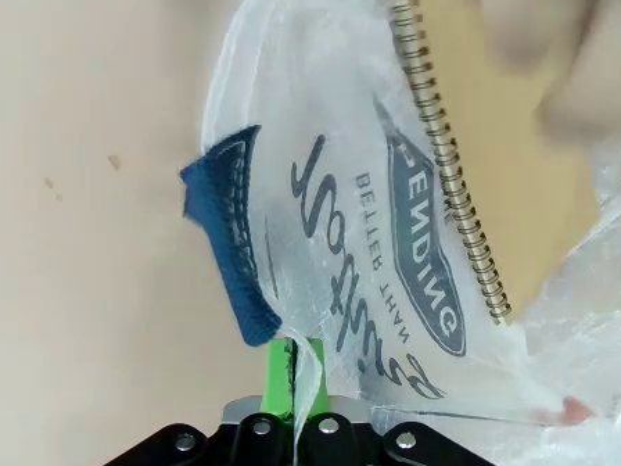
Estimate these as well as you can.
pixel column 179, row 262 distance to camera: 36.7 centimetres.
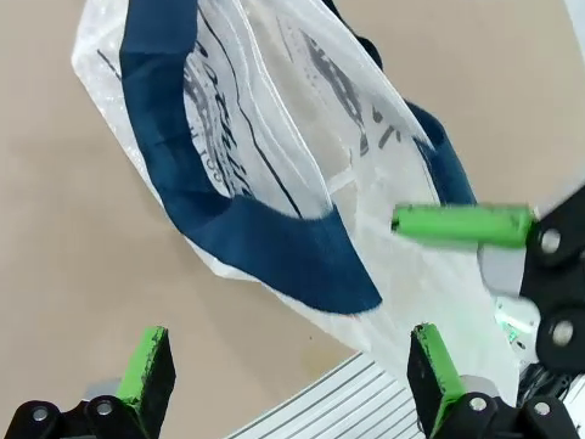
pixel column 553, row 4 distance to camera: 56.0 centimetres.
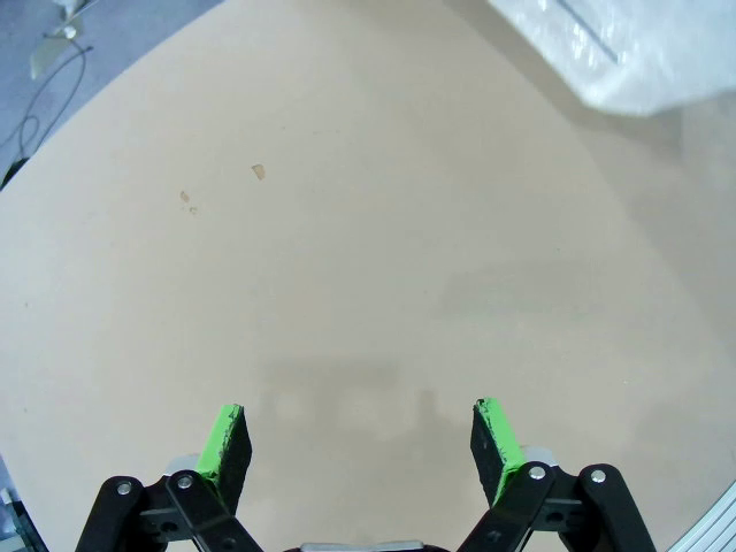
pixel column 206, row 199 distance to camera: 27.4 centimetres.
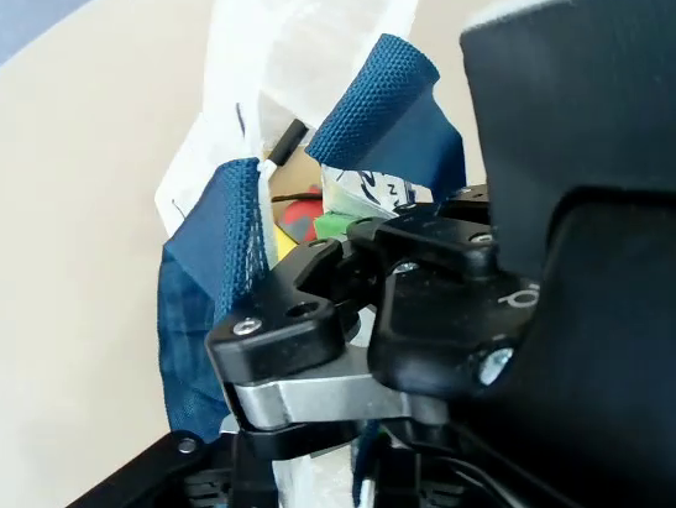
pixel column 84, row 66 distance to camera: 32.7 centimetres.
